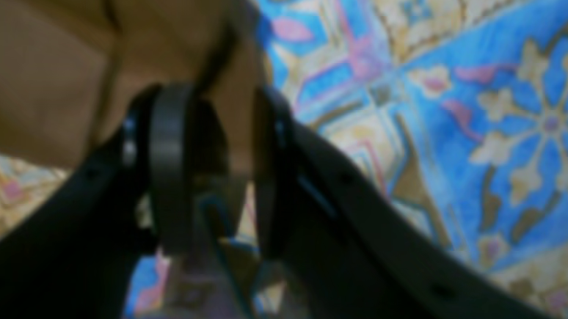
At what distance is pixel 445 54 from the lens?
0.158m

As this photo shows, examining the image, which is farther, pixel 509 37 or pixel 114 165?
pixel 509 37

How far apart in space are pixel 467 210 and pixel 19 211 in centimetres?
17.3

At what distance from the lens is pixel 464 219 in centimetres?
16.8

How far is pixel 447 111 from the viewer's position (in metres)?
0.161

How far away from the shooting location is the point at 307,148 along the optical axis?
93 mm

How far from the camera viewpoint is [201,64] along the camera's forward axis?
0.126 metres

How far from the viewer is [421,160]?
16.2 centimetres

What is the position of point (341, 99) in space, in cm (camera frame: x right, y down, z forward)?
(2.1, -2.3, 15.6)

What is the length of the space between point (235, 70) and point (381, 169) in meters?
0.069

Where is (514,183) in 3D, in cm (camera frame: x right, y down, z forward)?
(8.5, 0.9, 16.9)

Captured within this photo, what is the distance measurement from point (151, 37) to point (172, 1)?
0.044 feet

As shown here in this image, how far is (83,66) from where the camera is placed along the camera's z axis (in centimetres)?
12.3

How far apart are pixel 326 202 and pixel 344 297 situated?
1.7 centimetres

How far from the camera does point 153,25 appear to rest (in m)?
0.125

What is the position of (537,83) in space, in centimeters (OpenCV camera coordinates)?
(9.2, -2.9, 16.4)

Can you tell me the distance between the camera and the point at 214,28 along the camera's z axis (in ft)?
0.412

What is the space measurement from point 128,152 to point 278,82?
79mm

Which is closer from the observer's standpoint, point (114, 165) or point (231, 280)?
point (114, 165)

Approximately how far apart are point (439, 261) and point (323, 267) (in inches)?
0.95
